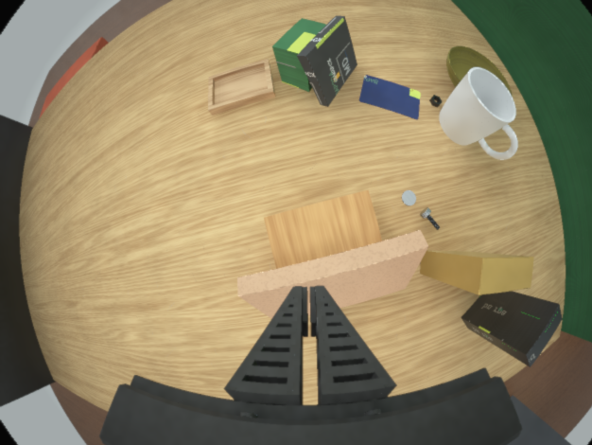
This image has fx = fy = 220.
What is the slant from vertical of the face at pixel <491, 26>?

0°.

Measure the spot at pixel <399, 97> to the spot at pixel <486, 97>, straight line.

5.1 inches.

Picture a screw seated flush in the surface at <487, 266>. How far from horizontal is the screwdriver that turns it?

88°.

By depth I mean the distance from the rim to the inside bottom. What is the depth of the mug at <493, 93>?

3.5 inches.

